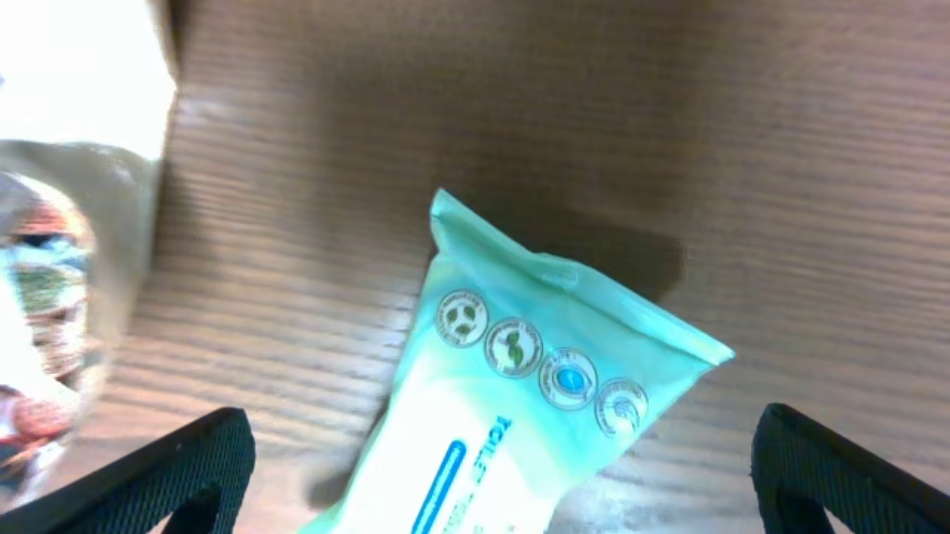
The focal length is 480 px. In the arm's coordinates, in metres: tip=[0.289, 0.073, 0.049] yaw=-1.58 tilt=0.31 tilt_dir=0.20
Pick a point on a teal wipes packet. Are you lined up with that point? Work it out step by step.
Teal wipes packet: at (520, 401)
Where the gripper would land: (481, 388)
Gap right in the image ≈ 0.010 m
Gap up in the image ≈ -0.002 m
Image right, in the arm's axes = (cos(yaw), sin(yaw)) = (cos(-1.58), sin(-1.58)) = (-0.009, -1.000)
Image up, in the arm's axes = (-sin(yaw), cos(yaw)) = (1.000, -0.009)
Move = gap right × image right + gap up × image up = 0.010 × (-0.009, -1.000) + (-0.002) × (1.000, -0.009) = (-0.002, -0.010) m
New position = tip + move = (0.289, 0.073) + (-0.002, -0.010) = (0.287, 0.063) m
Length of the move = √((-0.002)² + (-0.010)²) = 0.010 m
Lined up (within 0.02 m)? 0.010 < 0.02, so yes
